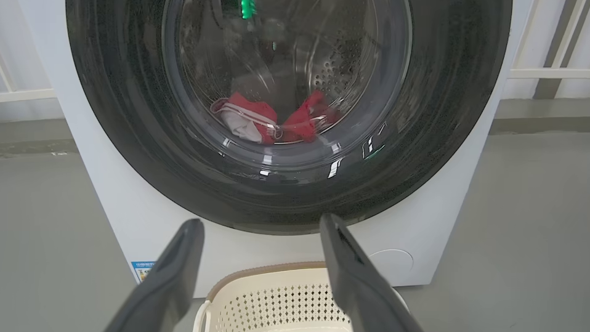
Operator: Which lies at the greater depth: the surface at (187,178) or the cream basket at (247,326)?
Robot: The farther one is the cream basket at (247,326).
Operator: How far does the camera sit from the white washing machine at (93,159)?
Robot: 0.387m, roughly.
